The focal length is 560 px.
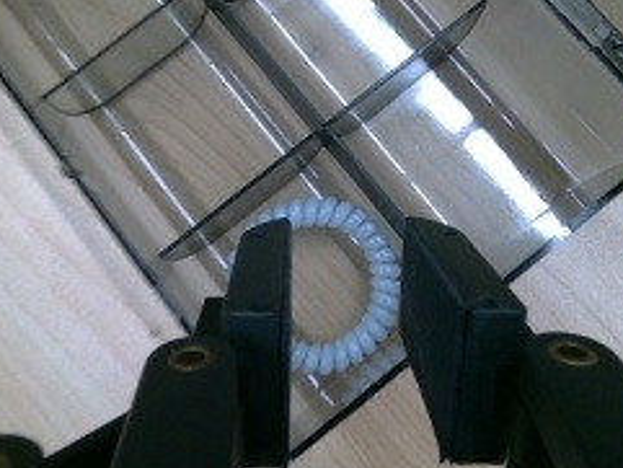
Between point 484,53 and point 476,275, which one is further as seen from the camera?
point 484,53

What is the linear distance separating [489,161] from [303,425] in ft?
0.335

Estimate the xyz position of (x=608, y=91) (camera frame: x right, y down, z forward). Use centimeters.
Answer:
(7.8, -3.7, 14.7)

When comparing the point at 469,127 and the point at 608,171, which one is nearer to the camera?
the point at 608,171

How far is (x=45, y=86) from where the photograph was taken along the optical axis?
0.187 meters

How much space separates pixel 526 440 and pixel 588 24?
0.112 m

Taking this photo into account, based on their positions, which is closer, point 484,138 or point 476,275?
point 476,275

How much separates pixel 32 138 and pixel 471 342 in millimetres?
167

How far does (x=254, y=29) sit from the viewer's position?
0.188 m

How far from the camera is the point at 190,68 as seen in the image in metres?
0.187

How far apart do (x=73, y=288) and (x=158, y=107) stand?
66 millimetres

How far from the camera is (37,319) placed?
0.179 meters

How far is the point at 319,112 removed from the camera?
0.185 meters

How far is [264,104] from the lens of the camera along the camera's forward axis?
186 mm

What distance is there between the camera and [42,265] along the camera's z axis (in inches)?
7.14

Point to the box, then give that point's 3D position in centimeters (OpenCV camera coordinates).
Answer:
(474, 135), at (5.3, -3.2, 18.4)

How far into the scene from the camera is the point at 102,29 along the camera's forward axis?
0.189 m

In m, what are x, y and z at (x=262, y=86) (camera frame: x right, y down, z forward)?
(-0.016, -0.049, 0.186)
